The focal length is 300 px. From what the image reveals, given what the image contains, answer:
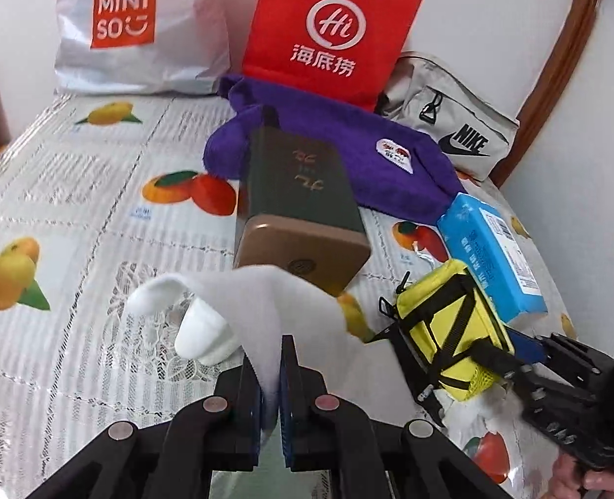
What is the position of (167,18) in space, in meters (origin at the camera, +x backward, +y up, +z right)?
(-0.240, 0.265, -0.144)

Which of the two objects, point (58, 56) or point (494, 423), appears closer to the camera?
point (494, 423)

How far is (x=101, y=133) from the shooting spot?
25.4 cm

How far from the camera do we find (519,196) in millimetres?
685

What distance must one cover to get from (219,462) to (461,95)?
607mm

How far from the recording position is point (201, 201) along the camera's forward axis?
24.0 cm

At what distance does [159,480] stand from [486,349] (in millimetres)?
208

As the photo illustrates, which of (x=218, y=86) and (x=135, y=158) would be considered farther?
(x=218, y=86)

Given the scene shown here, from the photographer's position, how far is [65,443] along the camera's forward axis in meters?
0.094

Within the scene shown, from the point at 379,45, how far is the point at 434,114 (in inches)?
6.27

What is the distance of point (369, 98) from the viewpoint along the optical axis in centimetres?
44.5

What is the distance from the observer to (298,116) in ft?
1.330

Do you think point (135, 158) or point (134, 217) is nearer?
point (134, 217)

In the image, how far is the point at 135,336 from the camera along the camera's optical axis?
0.151 m

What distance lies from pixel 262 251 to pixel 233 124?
6.15 inches

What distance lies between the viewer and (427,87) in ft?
1.498

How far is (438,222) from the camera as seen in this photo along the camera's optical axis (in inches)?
13.86

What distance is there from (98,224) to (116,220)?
0.014 m

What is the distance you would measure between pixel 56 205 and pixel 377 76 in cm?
46.0

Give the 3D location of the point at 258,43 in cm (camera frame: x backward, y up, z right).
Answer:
(-36.1, 30.0, -5.9)

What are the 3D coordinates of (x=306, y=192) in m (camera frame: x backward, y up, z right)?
(-0.193, 0.037, 0.000)
